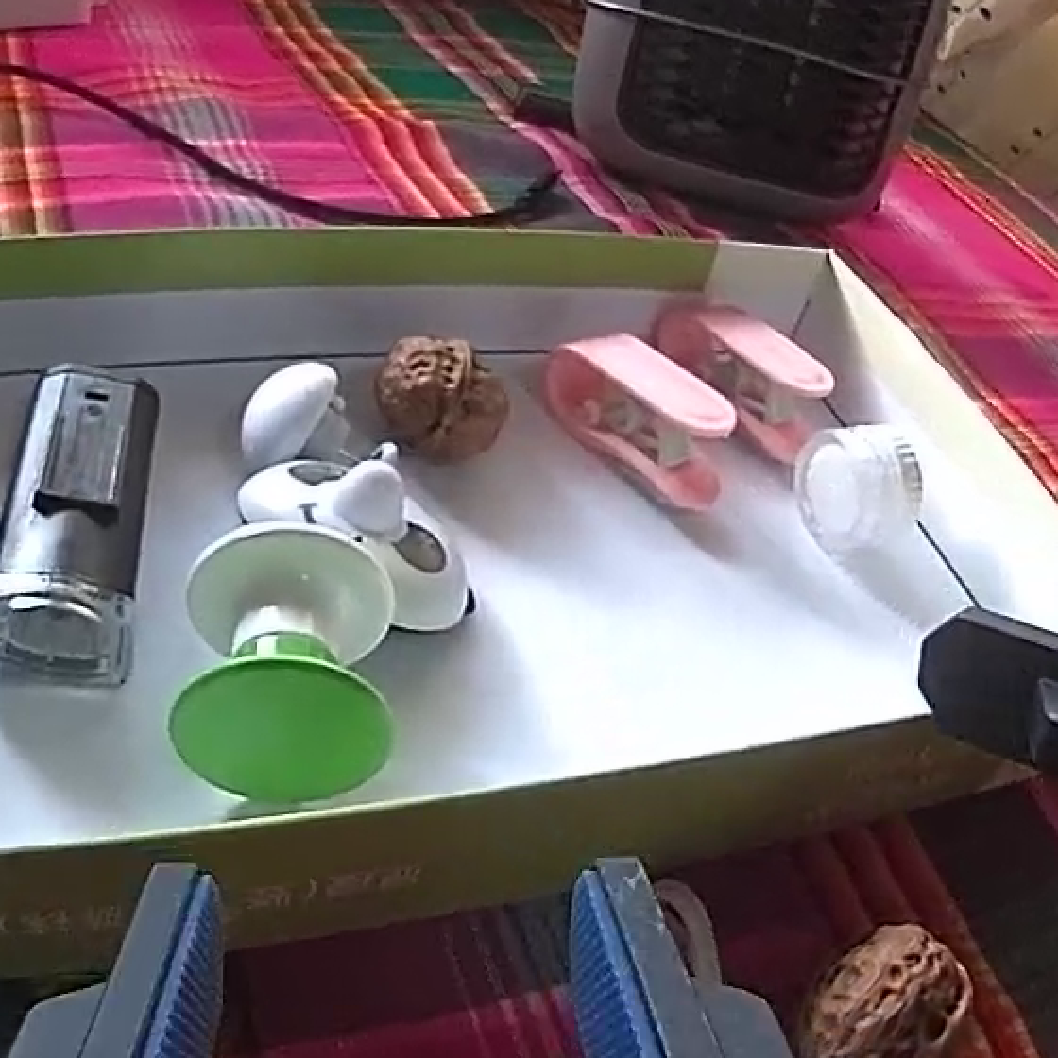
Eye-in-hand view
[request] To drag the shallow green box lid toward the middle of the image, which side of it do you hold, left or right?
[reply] right
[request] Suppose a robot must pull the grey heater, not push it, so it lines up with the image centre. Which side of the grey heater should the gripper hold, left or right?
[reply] left
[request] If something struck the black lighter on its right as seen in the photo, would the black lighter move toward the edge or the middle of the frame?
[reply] the edge
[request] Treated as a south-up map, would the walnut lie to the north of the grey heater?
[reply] yes
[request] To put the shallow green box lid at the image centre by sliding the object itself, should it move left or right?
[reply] right
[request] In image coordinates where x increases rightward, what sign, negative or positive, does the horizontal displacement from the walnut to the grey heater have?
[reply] positive
